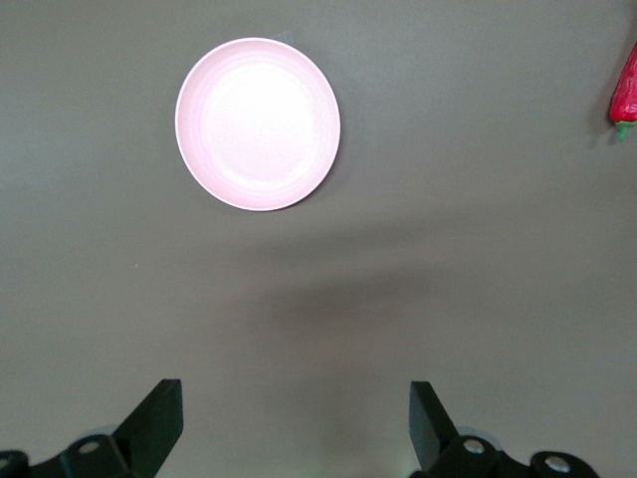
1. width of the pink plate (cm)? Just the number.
19.4
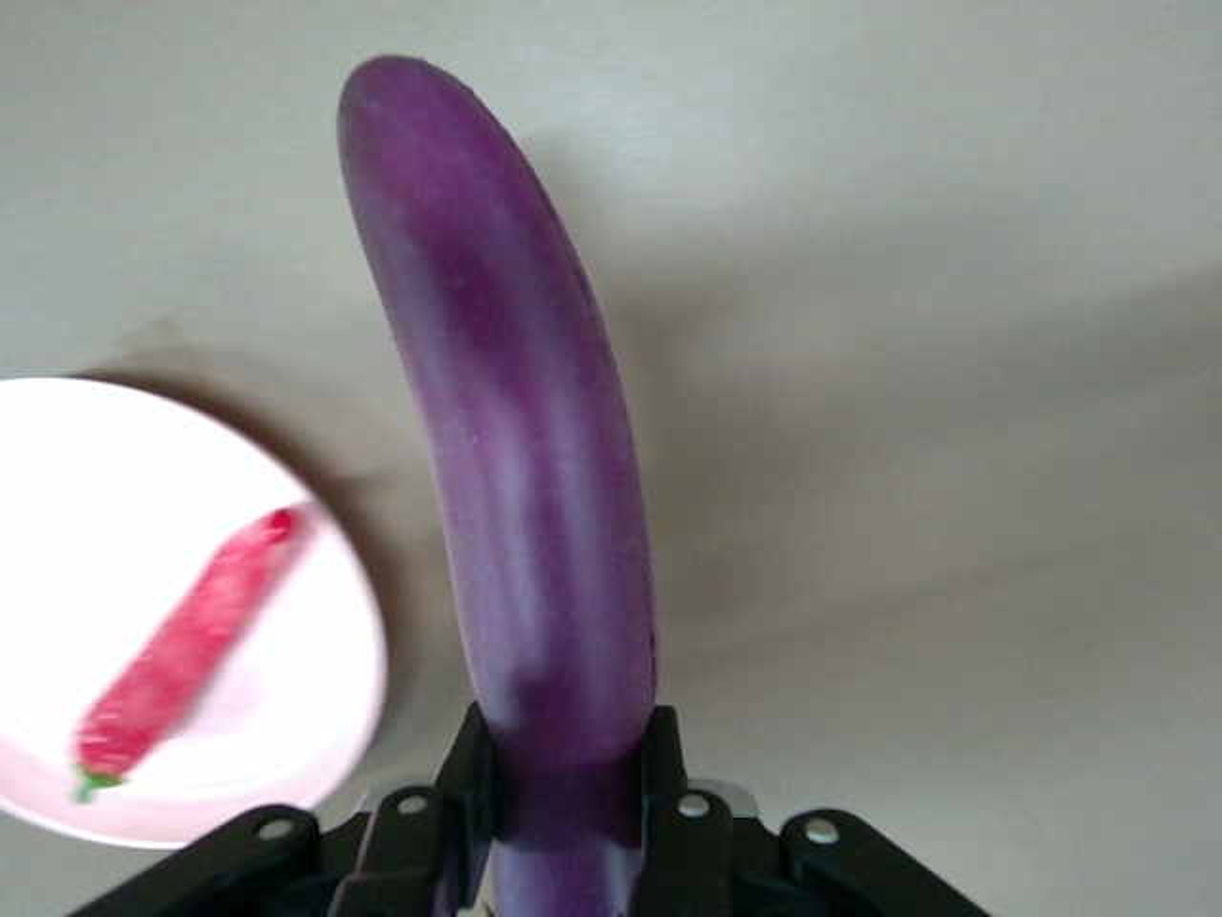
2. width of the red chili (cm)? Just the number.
2.6
